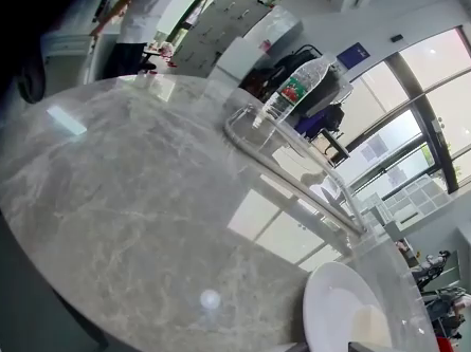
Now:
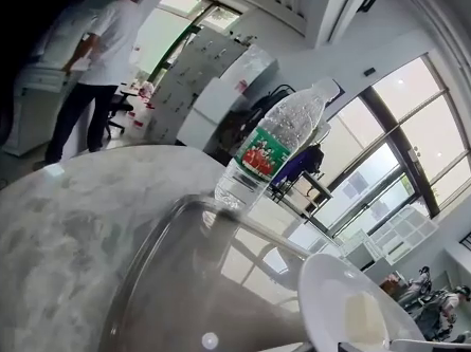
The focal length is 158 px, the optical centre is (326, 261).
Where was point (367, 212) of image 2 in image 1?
[384, 177]
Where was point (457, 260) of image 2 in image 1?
[469, 242]
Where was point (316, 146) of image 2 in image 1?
[337, 105]
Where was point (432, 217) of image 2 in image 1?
[450, 192]
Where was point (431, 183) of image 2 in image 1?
[452, 157]
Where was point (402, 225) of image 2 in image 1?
[417, 194]
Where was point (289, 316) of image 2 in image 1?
[297, 160]
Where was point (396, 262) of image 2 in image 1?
[405, 228]
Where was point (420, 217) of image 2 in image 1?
[437, 189]
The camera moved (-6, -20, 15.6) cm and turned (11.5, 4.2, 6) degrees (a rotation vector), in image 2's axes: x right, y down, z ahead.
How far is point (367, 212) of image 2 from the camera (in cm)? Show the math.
Match in image 1: (384, 177)
Lens distortion: too large to triangulate
Estimated depth ≈ 350.7 cm
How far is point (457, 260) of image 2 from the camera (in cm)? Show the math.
Match in image 1: (469, 242)
Lens distortion: too large to triangulate
Estimated depth ≈ 385.1 cm
